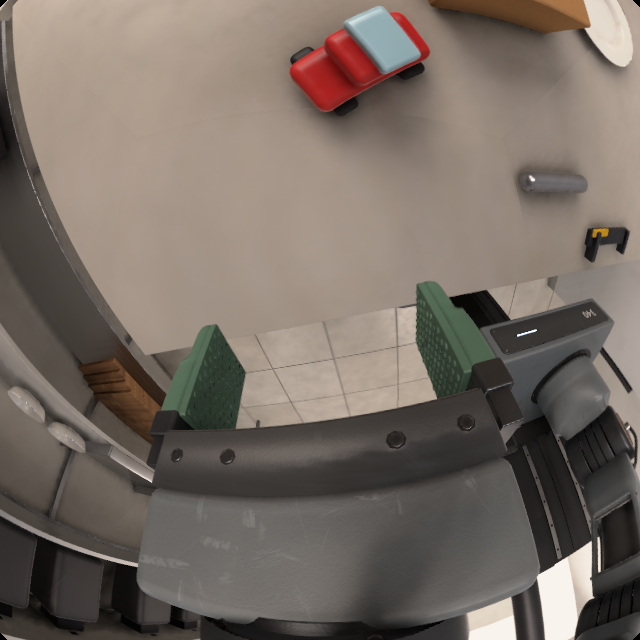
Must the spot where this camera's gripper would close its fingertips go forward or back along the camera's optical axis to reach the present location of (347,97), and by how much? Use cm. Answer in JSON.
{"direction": "forward", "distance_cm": 3.7}

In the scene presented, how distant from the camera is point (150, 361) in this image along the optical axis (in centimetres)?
152.8

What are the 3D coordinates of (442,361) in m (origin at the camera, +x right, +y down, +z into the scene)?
(0.046, 0.015, 0.093)

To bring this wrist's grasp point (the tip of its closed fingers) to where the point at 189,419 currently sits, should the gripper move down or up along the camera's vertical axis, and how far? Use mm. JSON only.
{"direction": "down", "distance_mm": 30}

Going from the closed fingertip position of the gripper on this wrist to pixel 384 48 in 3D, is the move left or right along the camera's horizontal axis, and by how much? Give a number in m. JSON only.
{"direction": "right", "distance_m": 0.044}

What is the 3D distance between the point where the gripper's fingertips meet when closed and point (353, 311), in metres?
0.22

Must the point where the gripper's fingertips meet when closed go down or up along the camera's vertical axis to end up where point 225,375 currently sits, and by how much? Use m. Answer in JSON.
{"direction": "down", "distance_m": 0.020}

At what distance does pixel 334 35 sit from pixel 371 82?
0.179ft

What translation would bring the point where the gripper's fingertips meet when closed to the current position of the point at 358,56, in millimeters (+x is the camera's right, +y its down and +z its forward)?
(27, -194, -6)

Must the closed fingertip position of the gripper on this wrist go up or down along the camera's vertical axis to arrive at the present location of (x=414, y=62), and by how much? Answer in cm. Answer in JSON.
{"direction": "up", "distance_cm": 22.4}

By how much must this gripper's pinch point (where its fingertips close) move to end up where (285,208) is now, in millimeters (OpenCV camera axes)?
(-36, -122, 131)

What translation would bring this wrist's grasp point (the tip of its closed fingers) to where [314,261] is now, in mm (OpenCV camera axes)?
(-7, -74, 172)

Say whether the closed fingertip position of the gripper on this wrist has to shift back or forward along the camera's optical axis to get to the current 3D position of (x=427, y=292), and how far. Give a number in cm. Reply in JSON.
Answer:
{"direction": "back", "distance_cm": 2.4}

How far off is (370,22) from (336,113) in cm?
9.3

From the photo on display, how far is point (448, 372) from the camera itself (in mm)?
89

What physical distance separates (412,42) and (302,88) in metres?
0.10

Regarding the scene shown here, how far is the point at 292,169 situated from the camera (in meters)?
0.24

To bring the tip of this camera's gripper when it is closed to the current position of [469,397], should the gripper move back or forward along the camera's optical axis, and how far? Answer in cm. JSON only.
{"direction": "back", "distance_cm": 7.2}

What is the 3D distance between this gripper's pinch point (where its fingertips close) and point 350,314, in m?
0.23

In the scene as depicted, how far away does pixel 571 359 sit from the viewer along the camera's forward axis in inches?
13.03
